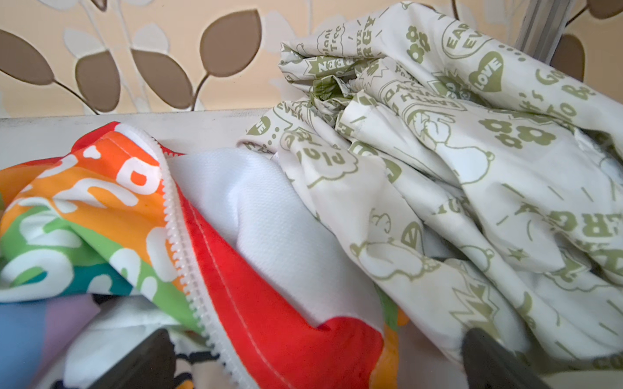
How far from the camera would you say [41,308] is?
0.11 m

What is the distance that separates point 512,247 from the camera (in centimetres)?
14.7

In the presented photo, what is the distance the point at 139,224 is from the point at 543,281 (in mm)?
198

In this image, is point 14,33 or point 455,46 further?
point 14,33

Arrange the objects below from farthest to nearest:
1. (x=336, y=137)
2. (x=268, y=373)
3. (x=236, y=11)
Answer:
1. (x=236, y=11)
2. (x=336, y=137)
3. (x=268, y=373)

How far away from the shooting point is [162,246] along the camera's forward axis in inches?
5.13

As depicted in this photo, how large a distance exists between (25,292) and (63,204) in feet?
0.12

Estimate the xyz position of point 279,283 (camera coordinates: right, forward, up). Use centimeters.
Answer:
(-1.3, 12.7, -3.5)

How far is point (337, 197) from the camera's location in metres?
0.11

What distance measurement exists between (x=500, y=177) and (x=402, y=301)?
0.273ft

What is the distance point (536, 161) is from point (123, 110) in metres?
0.56

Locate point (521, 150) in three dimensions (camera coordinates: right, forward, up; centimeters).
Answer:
(10.6, 14.6, 2.1)

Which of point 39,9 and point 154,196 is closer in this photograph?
point 154,196

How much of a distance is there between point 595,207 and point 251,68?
1.408 feet

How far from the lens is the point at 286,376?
10.9 cm

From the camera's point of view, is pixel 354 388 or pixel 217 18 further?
pixel 217 18

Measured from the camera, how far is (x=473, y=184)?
144mm

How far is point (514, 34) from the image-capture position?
411 mm

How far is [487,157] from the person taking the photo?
142 millimetres

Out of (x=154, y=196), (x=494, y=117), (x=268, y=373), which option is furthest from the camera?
(x=494, y=117)

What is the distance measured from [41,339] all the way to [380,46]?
0.28 meters

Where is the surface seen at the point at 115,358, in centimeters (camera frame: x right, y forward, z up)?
(-7.3, 11.4, -5.7)

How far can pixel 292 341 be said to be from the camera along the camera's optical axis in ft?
0.37
